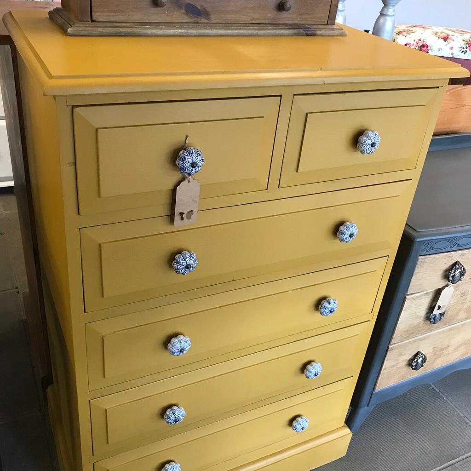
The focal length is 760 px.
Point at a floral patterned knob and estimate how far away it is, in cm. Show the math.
Position in the image: (190, 161)
Opposite edges: (184, 175), (195, 147)
Apparent size = sqrt((195 - 184)^2 + (175 - 147)^2) = 30 px
Physical size ≈ 4.5 cm
Distance = focal length * physical size / apparent size = 760 * 4.5 / 30 = 114.0 cm
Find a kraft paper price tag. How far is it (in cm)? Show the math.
Position in the image: (186, 202)
Opposite edges: (182, 225), (191, 178)
Apparent size = sqrt((191 - 182)^2 + (225 - 178)^2) = 48 px
Physical size ≈ 7.6 cm
Distance = focal length * physical size / apparent size = 760 * 7.6 / 48 = 120.3 cm
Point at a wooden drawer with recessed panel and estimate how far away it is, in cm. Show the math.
Position in the image: (235, 244)
Opposite edges: (84, 273), (405, 212)
Apparent size = sqrt((405 - 84)^2 + (273 - 212)^2) = 327 px
Physical size ≈ 56.6 cm
Distance = focal length * physical size / apparent size = 760 * 56.6 / 327 = 131.5 cm
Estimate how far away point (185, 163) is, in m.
1.155
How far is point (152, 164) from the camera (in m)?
1.149
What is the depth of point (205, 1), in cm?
127.9
